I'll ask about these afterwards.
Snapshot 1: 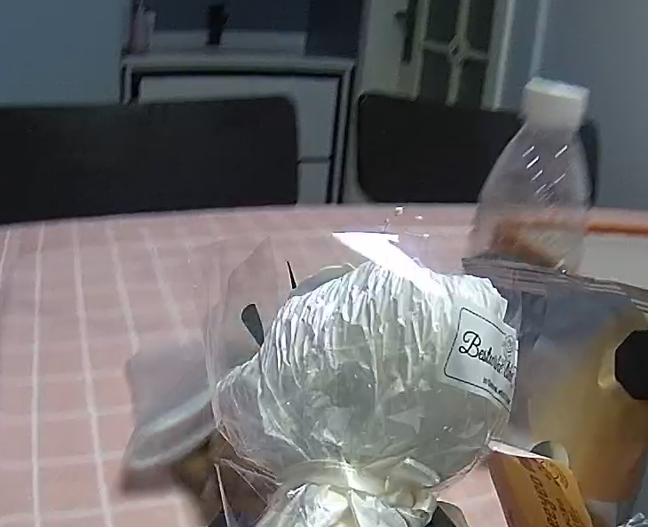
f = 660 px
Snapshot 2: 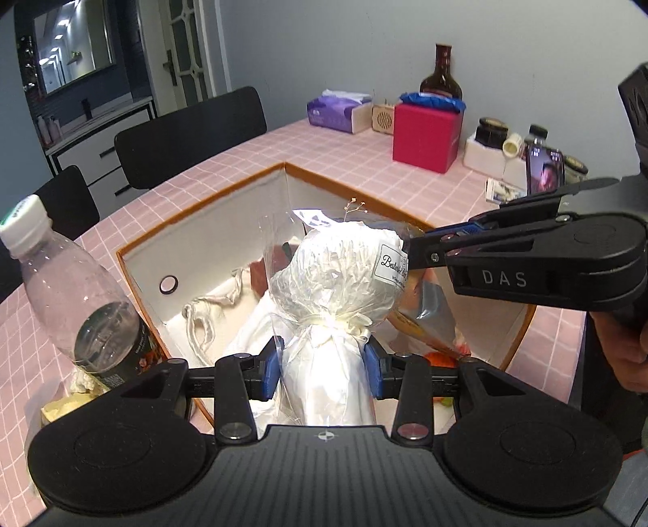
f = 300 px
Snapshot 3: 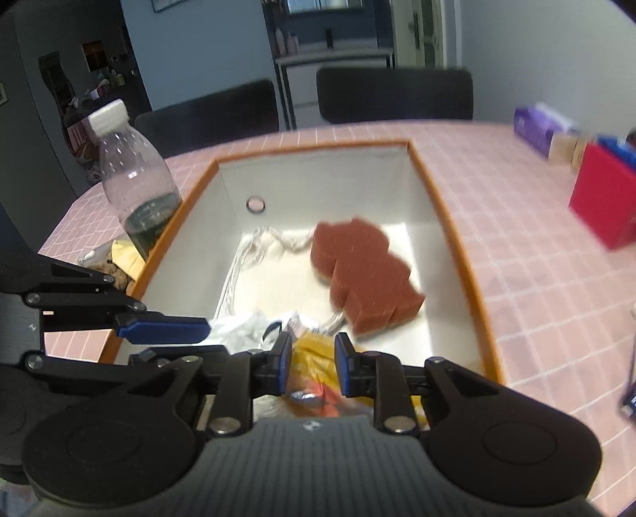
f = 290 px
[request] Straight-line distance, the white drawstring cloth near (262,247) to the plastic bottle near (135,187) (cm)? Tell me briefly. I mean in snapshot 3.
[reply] approx 15.8 cm
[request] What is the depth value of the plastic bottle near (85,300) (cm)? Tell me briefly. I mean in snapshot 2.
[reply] The camera is 13.2 cm from the plastic bottle near (85,300).
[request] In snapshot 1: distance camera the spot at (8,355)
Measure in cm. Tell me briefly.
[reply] Its depth is about 45.7 cm.
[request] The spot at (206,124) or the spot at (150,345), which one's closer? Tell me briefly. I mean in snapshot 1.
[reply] It's the spot at (150,345).
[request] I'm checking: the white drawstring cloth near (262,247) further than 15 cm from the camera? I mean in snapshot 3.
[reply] yes
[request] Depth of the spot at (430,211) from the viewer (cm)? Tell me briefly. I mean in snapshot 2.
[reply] Approximately 44.6 cm.
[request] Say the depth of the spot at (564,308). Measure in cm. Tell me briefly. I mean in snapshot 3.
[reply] Looks like 23.5 cm.
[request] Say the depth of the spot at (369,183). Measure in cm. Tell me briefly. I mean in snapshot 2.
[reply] That's 51.4 cm.
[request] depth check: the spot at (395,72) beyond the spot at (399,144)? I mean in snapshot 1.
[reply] yes
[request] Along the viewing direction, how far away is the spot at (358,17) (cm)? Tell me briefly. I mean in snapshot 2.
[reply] Its depth is about 56.3 cm.
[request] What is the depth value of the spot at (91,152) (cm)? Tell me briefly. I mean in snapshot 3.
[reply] About 214.2 cm from the camera.
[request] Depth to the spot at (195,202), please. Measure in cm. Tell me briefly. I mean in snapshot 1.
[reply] Estimated at 81.0 cm.
